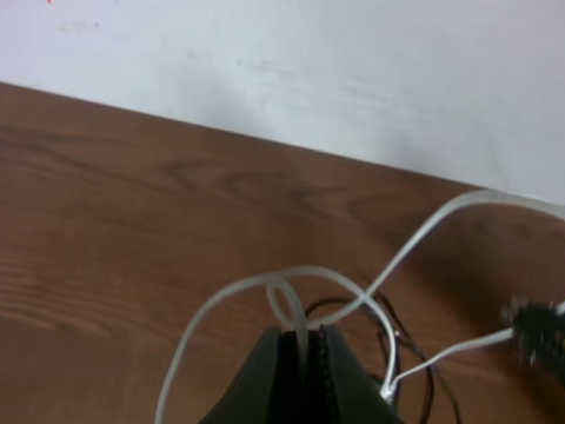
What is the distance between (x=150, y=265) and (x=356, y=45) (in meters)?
0.396

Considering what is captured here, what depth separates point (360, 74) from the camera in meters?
0.533

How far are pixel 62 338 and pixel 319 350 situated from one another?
467 mm

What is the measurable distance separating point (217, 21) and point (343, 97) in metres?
0.203

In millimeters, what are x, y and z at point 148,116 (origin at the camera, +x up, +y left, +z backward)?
(157, 218, -638)

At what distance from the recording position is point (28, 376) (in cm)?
42.7

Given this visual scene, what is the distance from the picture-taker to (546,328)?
0.208 m

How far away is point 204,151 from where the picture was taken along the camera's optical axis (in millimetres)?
624

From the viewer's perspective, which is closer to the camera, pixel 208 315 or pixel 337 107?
pixel 208 315

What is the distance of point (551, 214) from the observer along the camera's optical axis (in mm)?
708

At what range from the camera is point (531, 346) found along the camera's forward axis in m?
0.213

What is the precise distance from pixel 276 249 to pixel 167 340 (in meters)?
0.189

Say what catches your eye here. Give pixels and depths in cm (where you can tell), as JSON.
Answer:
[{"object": "white wall", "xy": [396, 81], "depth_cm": 53.5}, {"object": "white cable", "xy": [425, 227]}]

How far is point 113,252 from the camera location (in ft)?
1.685

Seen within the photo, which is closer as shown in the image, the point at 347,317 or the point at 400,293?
the point at 347,317

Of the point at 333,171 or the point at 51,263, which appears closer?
the point at 51,263

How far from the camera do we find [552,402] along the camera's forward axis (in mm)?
519

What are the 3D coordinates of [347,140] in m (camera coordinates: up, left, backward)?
(0.120, -0.111, -0.642)
